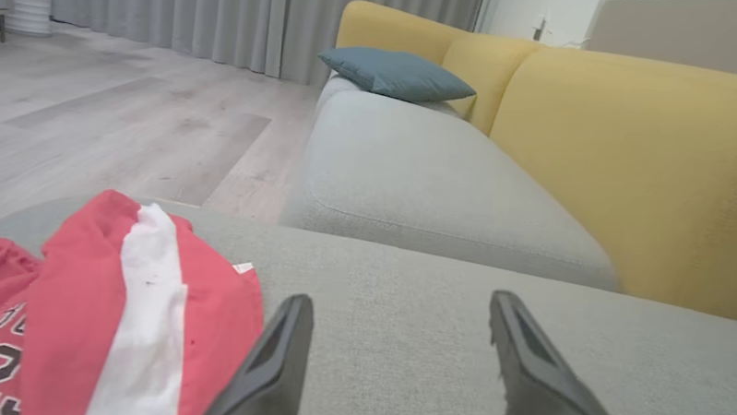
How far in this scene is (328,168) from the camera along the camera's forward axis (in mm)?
769

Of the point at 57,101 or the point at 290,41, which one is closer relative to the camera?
the point at 57,101

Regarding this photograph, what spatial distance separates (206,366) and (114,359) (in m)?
0.043

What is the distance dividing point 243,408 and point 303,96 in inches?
129.32

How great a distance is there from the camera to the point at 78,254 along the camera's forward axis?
26.4 cm

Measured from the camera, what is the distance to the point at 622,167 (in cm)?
85.6

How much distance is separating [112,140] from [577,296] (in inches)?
63.59

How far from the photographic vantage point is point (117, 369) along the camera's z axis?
0.666ft

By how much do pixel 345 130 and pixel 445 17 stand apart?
2.986 m

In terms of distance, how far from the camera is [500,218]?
0.729 metres

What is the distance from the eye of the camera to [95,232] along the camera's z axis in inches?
10.98

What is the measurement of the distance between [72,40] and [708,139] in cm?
351.0

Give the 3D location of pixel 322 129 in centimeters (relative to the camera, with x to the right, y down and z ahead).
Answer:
(-10.4, -17.6, 108.0)

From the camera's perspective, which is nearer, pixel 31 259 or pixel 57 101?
pixel 31 259

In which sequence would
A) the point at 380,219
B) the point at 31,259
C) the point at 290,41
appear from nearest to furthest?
the point at 31,259, the point at 380,219, the point at 290,41

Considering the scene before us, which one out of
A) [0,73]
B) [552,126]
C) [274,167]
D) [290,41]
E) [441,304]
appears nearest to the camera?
[441,304]

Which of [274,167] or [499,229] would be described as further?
[274,167]

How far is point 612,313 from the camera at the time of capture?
44.8 centimetres

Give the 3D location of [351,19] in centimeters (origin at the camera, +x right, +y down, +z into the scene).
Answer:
(-9.2, -110.9, 285.9)

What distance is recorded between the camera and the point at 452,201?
73.1 cm

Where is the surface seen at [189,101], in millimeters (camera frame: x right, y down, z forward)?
(-873, -510, 2351)

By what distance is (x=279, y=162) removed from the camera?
1828 mm

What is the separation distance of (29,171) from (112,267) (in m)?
1.262
